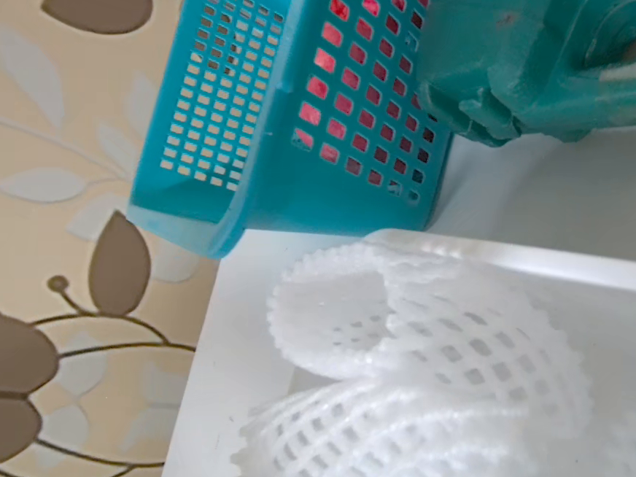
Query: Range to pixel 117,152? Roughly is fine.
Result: 66cm
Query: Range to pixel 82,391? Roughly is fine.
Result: 66cm
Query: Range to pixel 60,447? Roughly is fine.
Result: 66cm
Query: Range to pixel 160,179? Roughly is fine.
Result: 51cm
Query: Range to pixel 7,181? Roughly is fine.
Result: 62cm
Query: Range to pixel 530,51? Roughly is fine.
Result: 16cm
